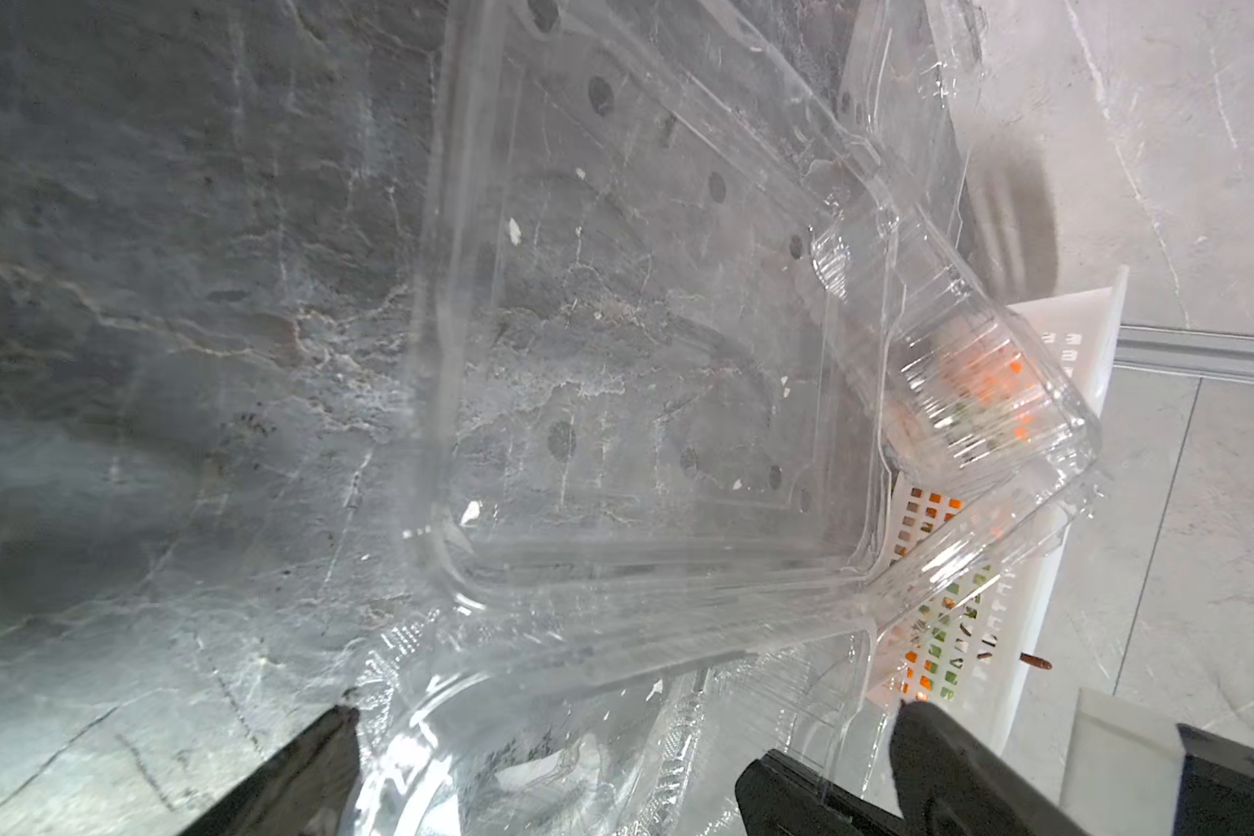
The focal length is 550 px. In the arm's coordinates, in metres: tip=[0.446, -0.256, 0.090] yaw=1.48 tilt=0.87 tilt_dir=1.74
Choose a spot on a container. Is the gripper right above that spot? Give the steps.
Container: pixel (707, 331)
Spot straight below the gripper: (423, 593)
Error right in the picture ≈ 0.119 m
Error up in the picture ≈ 0.053 m
Picture right, in the arm's axes = (cos(yaw), sin(yaw)) = (cos(1.48), sin(1.48)) = (0.091, 0.996)
Picture up, in the arm's axes = (-sin(yaw), cos(yaw)) = (-0.996, 0.091)
Move = error right × picture right + error up × picture up = 0.119 × (0.091, 0.996) + 0.053 × (-0.996, 0.091) = (-0.042, 0.123) m
Target = tip + move = (0.446, -0.256) + (-0.042, 0.123) = (0.404, -0.133) m
Distance to move = √((-0.042)² + 0.123²) = 0.130 m
Lined up (within 0.02 m)? 0.130 ≥ 0.02, so no
